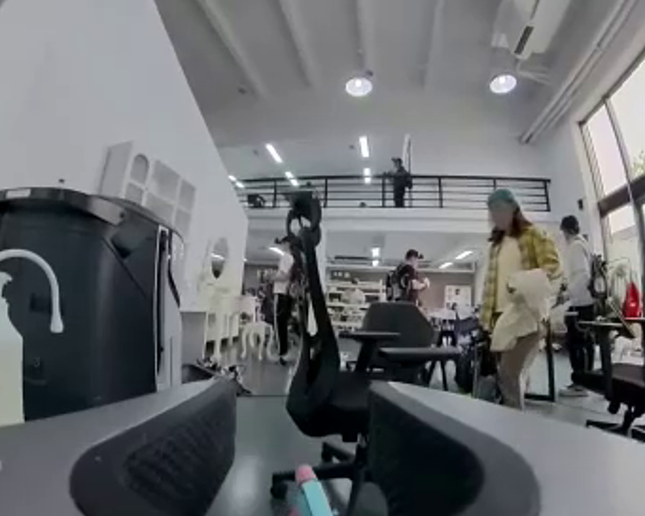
Tell me the distance from the camera to pixel (104, 252).
0.69 m

Which of pixel (435, 104) and pixel (91, 303) is at the greater distance from the camera?
pixel (435, 104)

Camera distance of pixel (273, 14)?
4.50 m

Quick check: how far is pixel (471, 97) from pixel (273, 14)?
4.90 m

What distance separates pixel (435, 104) from pixel (511, 154)?
2.11 m

Depth of pixel (471, 97) from the viewer?
5.93 m

Work out how far pixel (511, 154) is from the camera's viewpoint.
5.80 m

